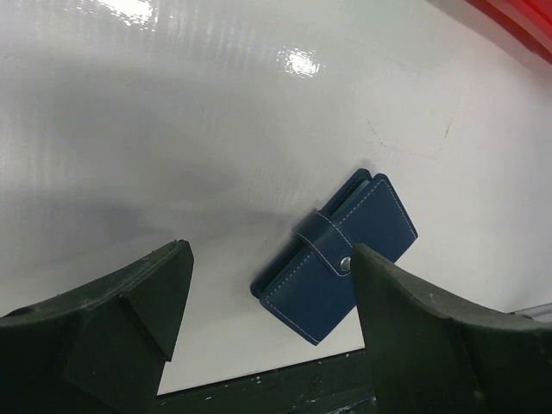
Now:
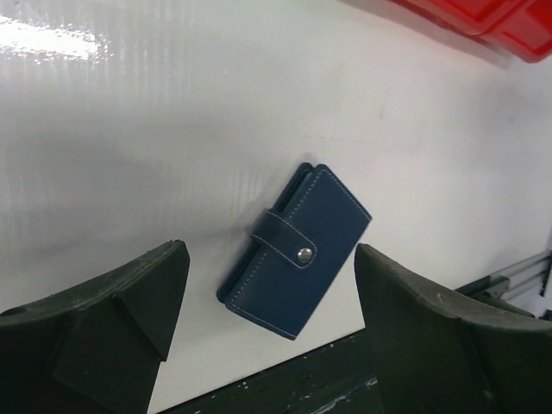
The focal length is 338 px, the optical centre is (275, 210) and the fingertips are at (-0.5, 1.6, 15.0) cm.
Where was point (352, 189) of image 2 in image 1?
[402, 203]
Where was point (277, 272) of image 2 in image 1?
[316, 275]
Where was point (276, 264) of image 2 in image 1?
[317, 268]
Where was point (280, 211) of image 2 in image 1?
[330, 214]
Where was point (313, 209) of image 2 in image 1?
[364, 218]
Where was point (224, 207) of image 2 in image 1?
[273, 200]
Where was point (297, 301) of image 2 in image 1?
[328, 308]
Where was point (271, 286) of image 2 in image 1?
[307, 289]
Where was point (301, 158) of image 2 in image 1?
[359, 163]
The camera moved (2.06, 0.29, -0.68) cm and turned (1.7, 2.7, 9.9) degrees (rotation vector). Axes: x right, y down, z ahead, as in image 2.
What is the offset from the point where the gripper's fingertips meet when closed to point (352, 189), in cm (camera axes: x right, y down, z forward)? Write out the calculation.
In image 1: (402, 203)
Lens distortion: small
Without the rotation = (402, 203) rotated by (-1.7, -2.7, -9.9) degrees = (382, 193)
Shift in x = 382 − 352 = 30 px
Pixels from centre = 382 − 275 = 107 px
Depth = (focal length × move right − pixels from centre × move ahead) / shift = (338 × 2.06 − 107 × (-0.68)) / 30 = (696.28 − (-72.76)) / 30 = 769.04 / 30 = 25.6 cm
Right of the camera = (x − centre x) × depth / focal length = (352 − 275) × 25.6 / 338 = 5.8 cm
Down from the camera = (y − centre y) × depth / focal length = (189 − 210) × 25.6 / 338 = -1.6 cm
From the fingertips = (right, down, depth) − fingertips = (5.8, -1.6, 25.6) − (-0.5, 1.6, 15.0) = (6.3, -3.2, 10.6) cm
Is that point where the fingertips would close? no
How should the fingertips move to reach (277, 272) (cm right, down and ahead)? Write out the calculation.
In image 1: (316, 275)
Lens distortion: small
Without the rotation = (316, 275) rotated by (-1.7, -2.7, -9.9) degrees = (312, 278)
Shift in x = 312 − 277 = 35 px
Pixels from centre = 312 − 275 = 37 px
Depth = (focal length × move right − pixels from centre × move ahead) / shift = (338 × 2.06 − 37 × (-0.68)) / 35 = (696.28 − (-25.16)) / 35 = 721.44 / 35 = 20.6 cm
Right of the camera = (x − centre x) × depth / focal length = (277 − 275) × 20.6 / 338 = 0.1 cm
Down from the camera = (y − centre y) × depth / focal length = (272 − 210) × 20.6 / 338 = 3.8 cm
From the fingertips = (right, down, depth) − fingertips = (0.1, 3.8, 20.6) − (-0.5, 1.6, 15.0) = (0.6, 2.2, 5.6) cm
Is that point where the fingertips would close? no
